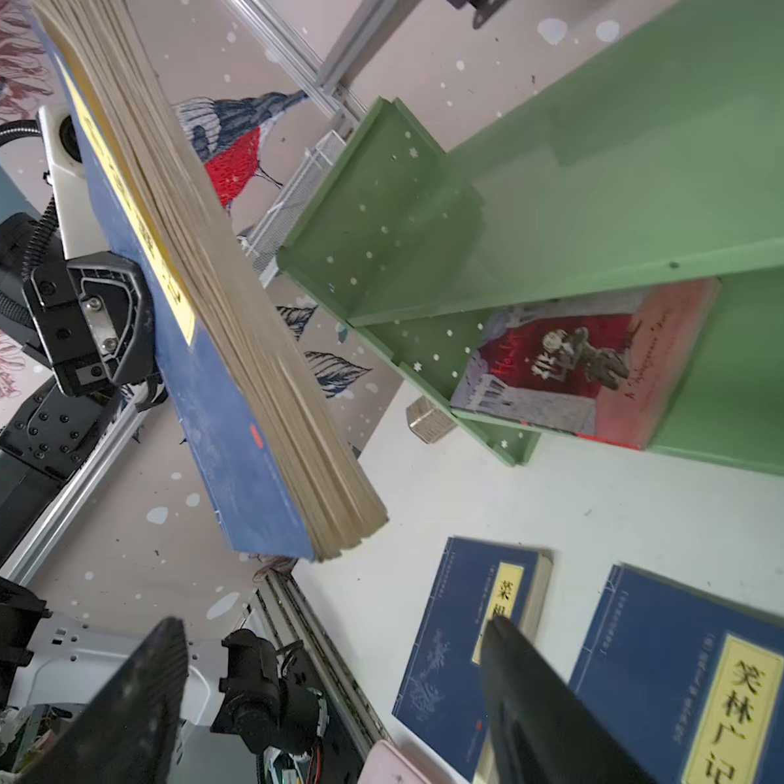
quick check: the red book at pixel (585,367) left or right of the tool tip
Right, judging by the image.
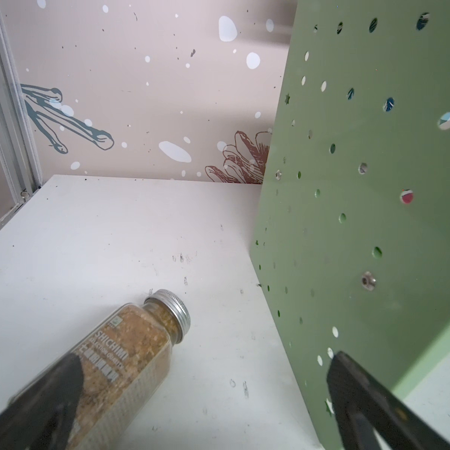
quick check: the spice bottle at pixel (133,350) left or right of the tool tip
Left, judging by the image.
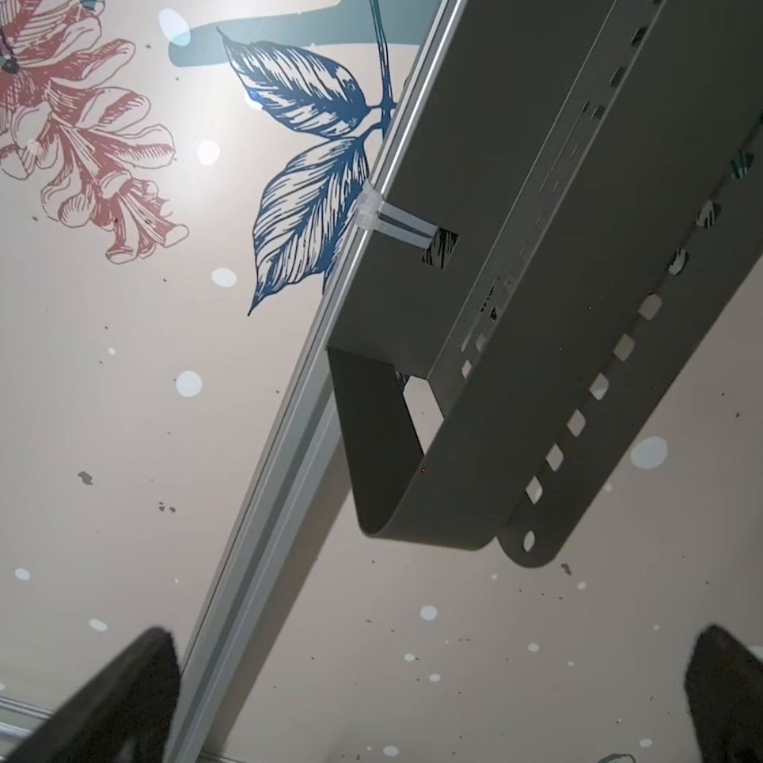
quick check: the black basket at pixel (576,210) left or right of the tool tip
Right, judging by the image.
